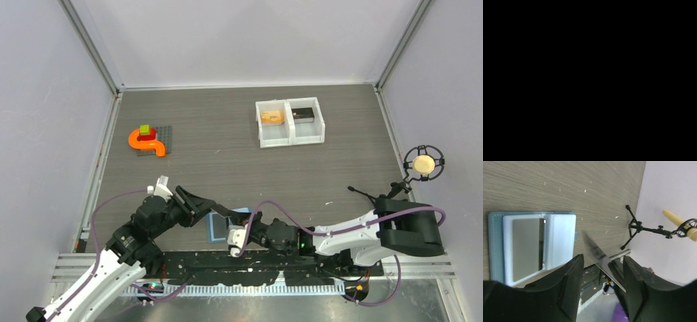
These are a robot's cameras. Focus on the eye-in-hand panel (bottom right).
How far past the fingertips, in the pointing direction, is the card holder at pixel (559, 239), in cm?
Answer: 8.7 cm
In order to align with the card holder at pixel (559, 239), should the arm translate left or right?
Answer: left
